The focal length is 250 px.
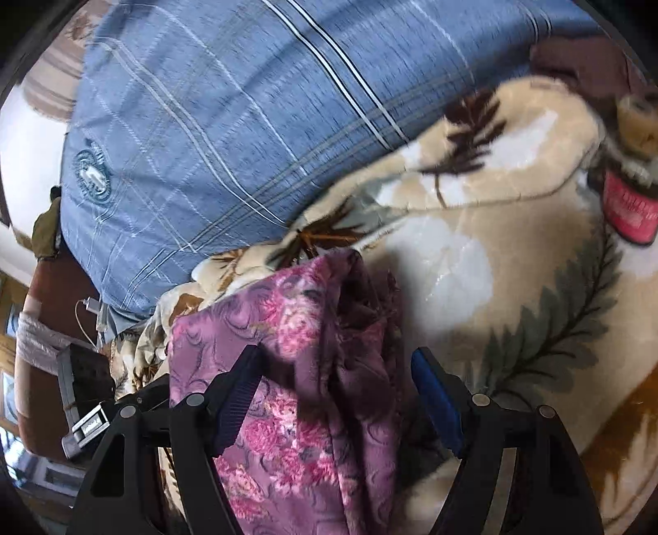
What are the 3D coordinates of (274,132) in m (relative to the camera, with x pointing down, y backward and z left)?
(-0.125, -0.183, 0.050)

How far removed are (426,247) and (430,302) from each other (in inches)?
1.41

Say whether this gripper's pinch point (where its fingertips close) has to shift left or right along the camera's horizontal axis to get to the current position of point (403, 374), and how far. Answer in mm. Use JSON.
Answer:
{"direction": "right", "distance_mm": 39}

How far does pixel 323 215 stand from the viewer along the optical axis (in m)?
0.222

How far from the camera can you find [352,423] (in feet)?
0.300

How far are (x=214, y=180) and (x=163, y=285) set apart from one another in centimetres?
30.3

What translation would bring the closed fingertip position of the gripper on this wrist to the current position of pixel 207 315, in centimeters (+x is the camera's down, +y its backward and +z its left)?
(-1.5, -1.5, 8.0)

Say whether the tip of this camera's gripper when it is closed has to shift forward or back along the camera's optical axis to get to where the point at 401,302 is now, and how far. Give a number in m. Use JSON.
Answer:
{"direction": "forward", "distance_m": 0.023}

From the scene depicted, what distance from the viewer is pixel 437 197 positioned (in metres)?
0.149

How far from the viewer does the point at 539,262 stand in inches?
4.22

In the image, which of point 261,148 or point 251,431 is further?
point 261,148

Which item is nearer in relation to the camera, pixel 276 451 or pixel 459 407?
pixel 459 407

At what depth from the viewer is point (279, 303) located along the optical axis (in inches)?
4.52

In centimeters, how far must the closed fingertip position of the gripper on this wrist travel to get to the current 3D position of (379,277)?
6.1

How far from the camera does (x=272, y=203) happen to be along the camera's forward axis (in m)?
0.240

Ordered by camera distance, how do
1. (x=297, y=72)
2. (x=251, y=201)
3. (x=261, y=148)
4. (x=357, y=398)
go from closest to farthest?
(x=357, y=398)
(x=297, y=72)
(x=261, y=148)
(x=251, y=201)

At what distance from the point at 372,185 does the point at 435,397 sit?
0.510 feet

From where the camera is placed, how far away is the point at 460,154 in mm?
139

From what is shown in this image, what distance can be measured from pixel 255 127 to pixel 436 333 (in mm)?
212

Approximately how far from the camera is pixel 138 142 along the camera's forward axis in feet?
0.681

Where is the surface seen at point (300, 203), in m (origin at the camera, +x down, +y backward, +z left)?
(-0.074, -0.234, 0.032)

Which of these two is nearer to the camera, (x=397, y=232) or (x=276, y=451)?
(x=276, y=451)

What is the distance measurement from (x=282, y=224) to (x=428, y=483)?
256mm

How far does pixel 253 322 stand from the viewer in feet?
0.396

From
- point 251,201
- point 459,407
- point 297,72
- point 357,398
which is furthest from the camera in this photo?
point 251,201

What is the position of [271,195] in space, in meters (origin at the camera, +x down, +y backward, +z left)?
(-0.083, -0.232, 0.060)

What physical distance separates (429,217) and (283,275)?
10.1cm
